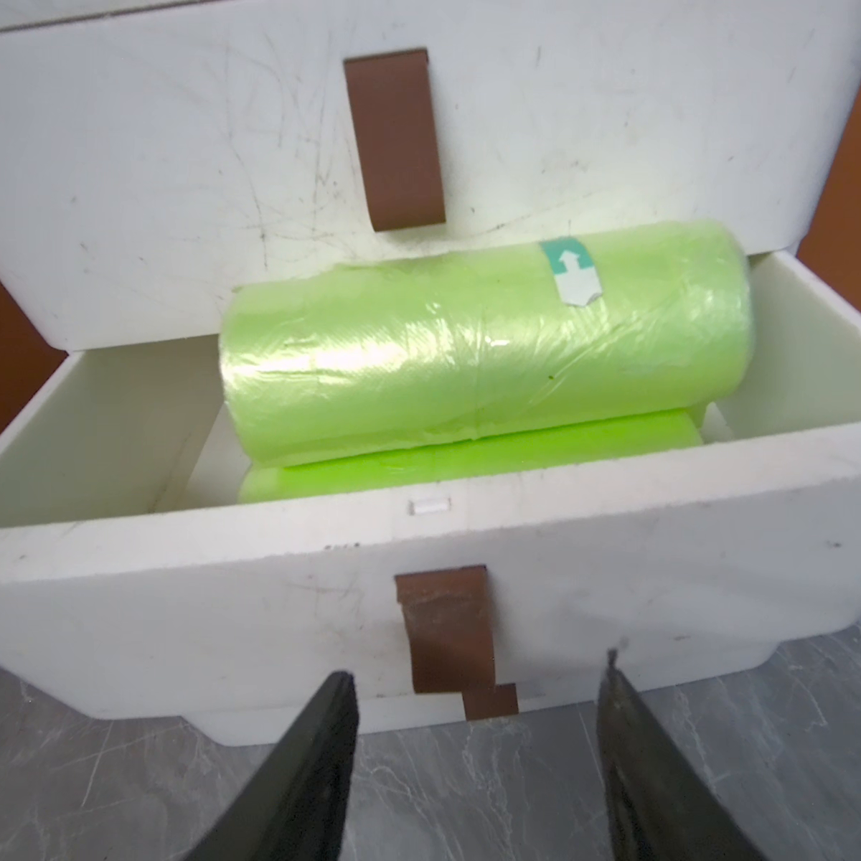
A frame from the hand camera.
At full length, the top roll at <403, 354> measures close to 5.2 inches.
The depth of the top roll at <403, 354> is 4.6 inches.
